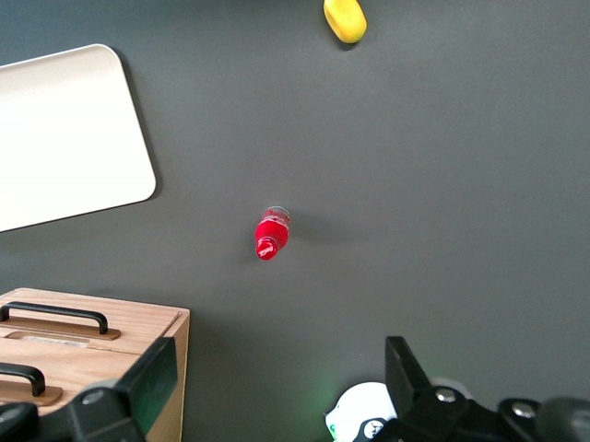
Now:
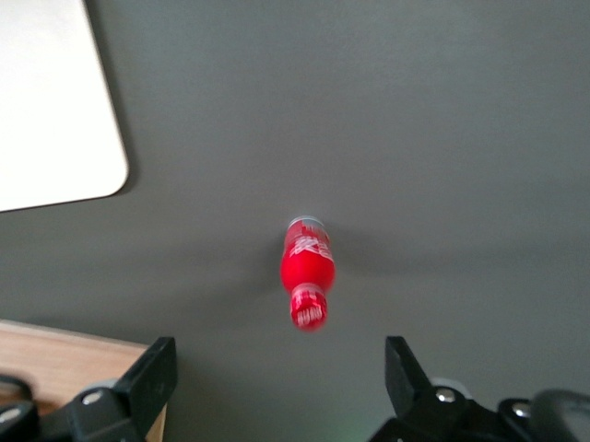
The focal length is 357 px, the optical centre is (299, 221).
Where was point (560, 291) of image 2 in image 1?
[455, 248]
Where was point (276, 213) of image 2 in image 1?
[254, 205]
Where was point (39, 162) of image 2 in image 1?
[97, 181]
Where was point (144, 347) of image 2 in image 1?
[169, 306]
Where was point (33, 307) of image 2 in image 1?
[94, 280]
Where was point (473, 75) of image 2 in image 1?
[375, 107]
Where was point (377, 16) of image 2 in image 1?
[309, 75]
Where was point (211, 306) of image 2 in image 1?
[215, 273]
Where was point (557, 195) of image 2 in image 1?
[443, 182]
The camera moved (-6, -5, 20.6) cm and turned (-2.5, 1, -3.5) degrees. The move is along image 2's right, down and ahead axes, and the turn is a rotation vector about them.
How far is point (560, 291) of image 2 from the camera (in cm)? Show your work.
In image 1: (455, 248)
Lens distortion: small
Without the rotation = (455, 248) rotated by (2.5, -1, 3.5) degrees = (446, 241)
Parallax in x = 446 - 560 = -114 px
Pixels from centre = 446 - 299 = 147 px
Depth = (focal length * move right - pixels from centre * move ahead) / parallax = (357 * (-6) - 147 * 20.6) / (-114) = (-2142 - 3028.2) / (-114) = -5170.2 / (-114) = 45.4 cm
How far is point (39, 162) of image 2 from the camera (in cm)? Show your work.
In image 1: (97, 181)
Lens distortion: small
Without the rotation = (97, 181) rotated by (2.5, -1, 3.5) degrees = (91, 152)
Parallax in x = 91 - 39 = 52 px
Pixels from centre = 91 - 299 = -208 px
Depth = (focal length * move right - pixels from centre * move ahead) / parallax = (357 * (-6) - (-208) * 20.6) / 52 = (-2142 - (-4284.8)) / 52 = 2142.8 / 52 = 41.2 cm
